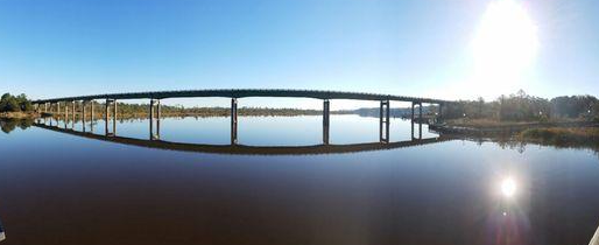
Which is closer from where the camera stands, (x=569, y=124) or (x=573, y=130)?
(x=573, y=130)

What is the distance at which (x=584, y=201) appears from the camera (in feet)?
50.0

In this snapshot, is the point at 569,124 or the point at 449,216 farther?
the point at 569,124

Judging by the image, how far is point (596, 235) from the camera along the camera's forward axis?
158 centimetres

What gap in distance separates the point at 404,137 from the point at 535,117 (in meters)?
45.1

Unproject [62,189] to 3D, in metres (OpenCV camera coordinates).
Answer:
(-12.02, 3.40, 16.18)

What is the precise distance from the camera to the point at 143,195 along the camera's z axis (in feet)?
50.3

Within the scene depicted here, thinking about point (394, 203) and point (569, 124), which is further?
point (569, 124)

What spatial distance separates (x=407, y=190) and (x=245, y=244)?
33.8ft

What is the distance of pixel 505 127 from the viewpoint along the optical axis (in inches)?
2514

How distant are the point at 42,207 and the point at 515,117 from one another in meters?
91.7

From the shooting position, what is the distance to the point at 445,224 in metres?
11.8

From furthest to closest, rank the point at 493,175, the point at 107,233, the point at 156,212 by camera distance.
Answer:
the point at 493,175 > the point at 156,212 > the point at 107,233

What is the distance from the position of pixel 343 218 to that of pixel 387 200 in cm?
371

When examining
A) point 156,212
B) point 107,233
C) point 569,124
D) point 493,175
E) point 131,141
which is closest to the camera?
point 107,233

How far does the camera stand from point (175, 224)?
37.5ft

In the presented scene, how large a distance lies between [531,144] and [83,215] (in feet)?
160

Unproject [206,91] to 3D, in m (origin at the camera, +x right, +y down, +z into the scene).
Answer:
(-22.79, -7.55, 78.66)

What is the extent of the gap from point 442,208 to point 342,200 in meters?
4.38

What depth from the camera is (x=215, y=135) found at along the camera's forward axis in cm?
5325

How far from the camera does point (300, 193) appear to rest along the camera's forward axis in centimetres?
1628

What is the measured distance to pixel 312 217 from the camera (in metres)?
12.4

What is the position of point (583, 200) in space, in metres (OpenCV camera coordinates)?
(13.80, 3.78, 15.44)
